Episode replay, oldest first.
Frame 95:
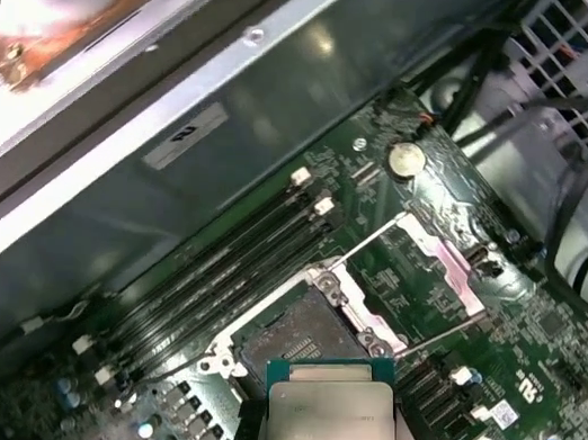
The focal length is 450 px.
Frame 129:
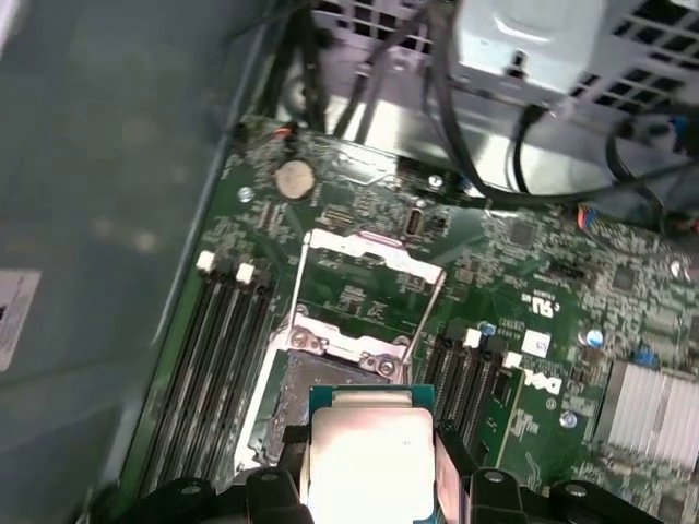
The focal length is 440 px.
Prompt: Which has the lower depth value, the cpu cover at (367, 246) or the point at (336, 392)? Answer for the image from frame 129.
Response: The point at (336, 392) is the nearer one.

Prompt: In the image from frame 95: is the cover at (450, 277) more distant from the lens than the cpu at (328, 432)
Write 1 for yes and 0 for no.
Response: 1

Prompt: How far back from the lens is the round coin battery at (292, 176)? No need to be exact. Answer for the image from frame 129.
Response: 226 millimetres, roughly.

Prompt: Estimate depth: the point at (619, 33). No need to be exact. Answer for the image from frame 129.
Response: Estimated at 185 millimetres.

